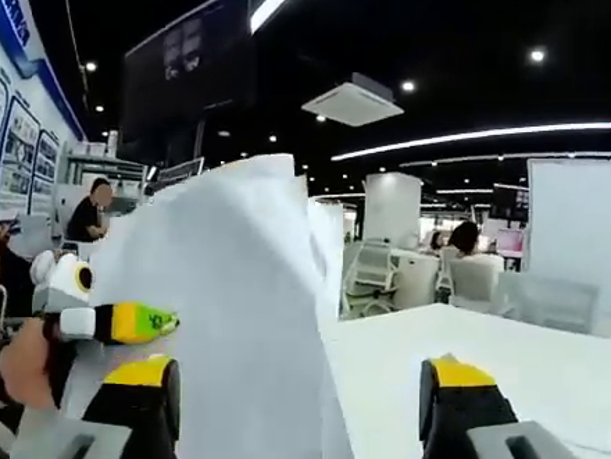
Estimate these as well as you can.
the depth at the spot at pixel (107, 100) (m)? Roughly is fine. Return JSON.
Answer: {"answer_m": 3.5}
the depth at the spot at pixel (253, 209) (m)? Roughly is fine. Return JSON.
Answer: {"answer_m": 0.2}
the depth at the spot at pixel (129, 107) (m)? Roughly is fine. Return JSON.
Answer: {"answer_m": 0.8}
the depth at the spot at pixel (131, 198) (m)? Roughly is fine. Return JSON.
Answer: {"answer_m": 4.2}
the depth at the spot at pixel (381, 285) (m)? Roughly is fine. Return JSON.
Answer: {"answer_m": 3.4}
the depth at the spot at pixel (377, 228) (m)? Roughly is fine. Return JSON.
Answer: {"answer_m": 5.3}
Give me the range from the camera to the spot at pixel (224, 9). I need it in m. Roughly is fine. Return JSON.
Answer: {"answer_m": 0.6}
